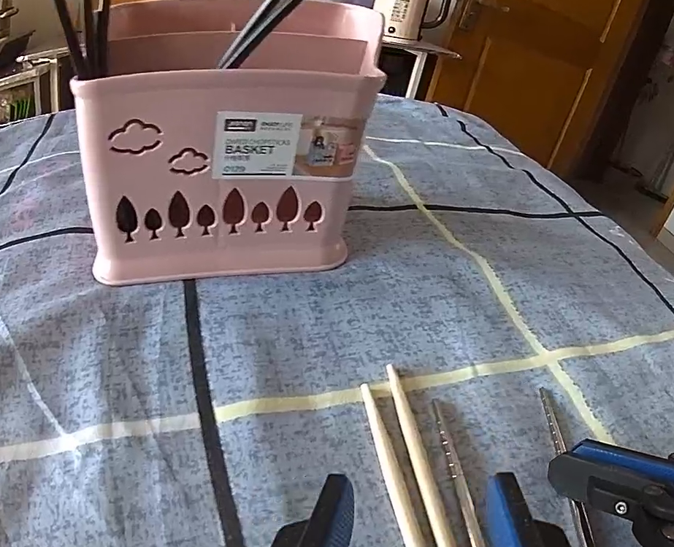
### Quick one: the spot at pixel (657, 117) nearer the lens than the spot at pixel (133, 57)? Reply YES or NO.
NO

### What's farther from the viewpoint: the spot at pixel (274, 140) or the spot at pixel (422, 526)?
Farther: the spot at pixel (274, 140)

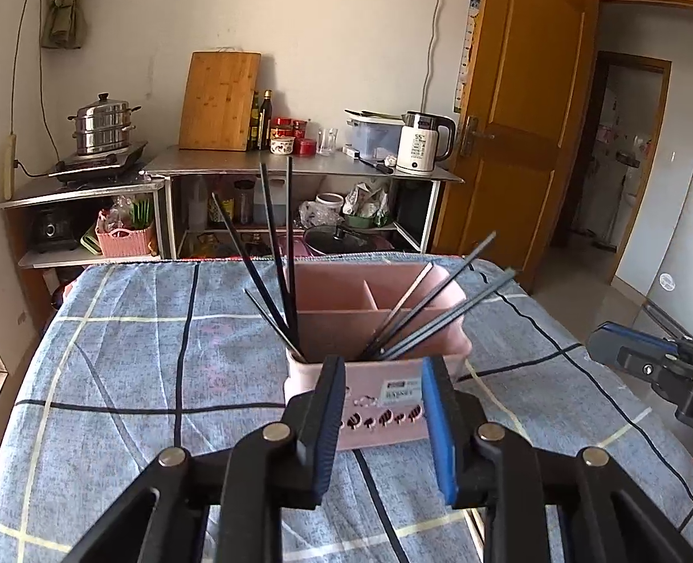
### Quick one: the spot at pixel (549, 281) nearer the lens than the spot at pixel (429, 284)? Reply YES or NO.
NO

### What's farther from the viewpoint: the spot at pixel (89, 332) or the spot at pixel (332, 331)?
Farther: the spot at pixel (89, 332)

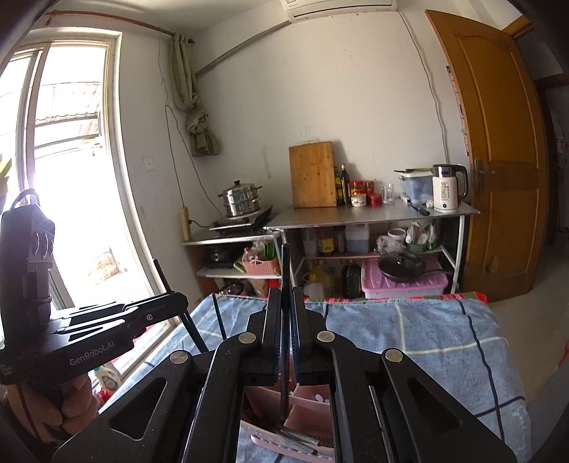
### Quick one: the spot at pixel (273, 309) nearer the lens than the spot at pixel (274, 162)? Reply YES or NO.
YES

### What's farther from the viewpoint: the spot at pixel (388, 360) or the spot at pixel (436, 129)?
Farther: the spot at pixel (436, 129)

